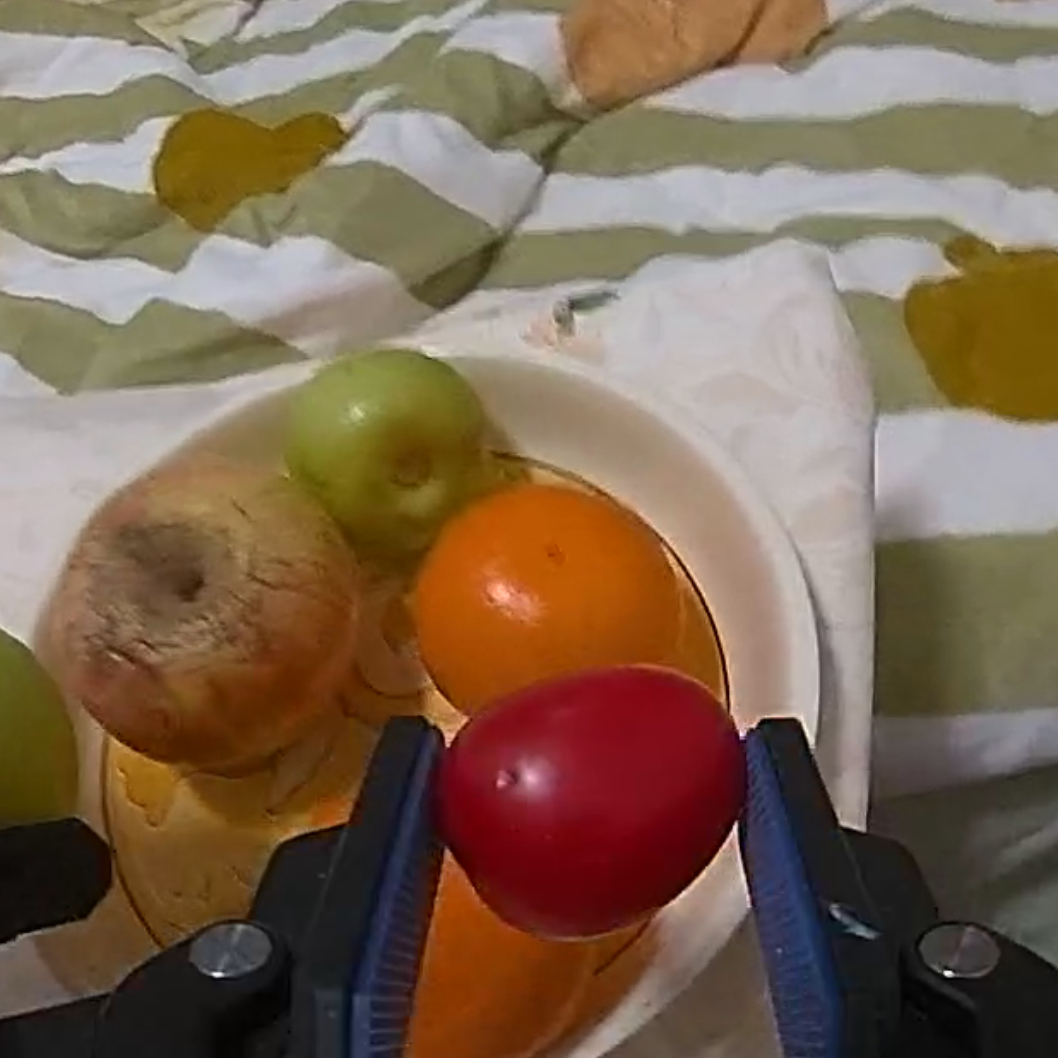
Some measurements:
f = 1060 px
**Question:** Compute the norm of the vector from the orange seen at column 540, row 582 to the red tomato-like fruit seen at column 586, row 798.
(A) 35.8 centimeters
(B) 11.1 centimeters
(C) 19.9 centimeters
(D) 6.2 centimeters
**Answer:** B

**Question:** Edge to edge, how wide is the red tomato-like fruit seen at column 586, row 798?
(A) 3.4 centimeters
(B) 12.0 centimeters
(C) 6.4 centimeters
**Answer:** A

